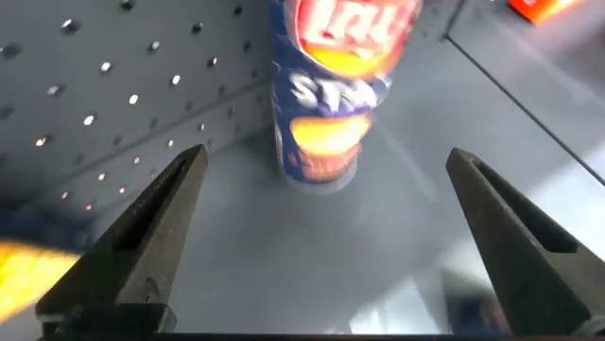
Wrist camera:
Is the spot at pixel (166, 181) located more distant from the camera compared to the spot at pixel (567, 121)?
no
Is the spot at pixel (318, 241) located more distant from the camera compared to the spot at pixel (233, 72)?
yes
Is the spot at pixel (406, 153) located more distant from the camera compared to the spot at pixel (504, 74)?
no
